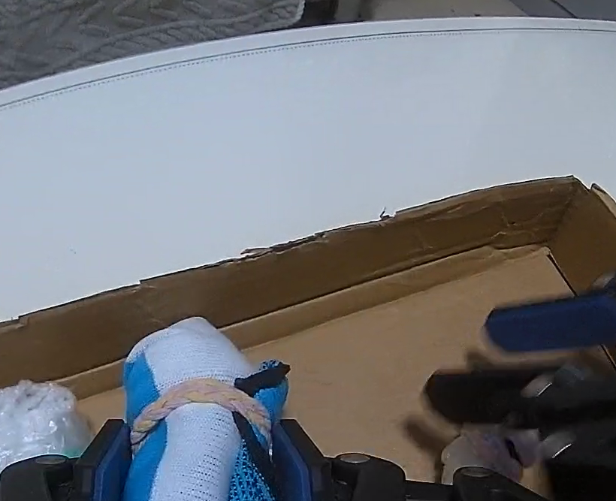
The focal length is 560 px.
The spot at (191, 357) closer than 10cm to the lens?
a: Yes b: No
b

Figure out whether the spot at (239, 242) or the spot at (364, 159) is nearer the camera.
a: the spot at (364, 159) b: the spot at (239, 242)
b

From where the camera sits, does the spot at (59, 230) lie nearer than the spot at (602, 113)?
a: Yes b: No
a

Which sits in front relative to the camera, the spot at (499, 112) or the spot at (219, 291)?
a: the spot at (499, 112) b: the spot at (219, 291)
b

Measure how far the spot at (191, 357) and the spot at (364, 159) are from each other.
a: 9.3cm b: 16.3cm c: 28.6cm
b

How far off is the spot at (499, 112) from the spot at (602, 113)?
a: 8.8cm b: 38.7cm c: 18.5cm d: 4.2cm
a

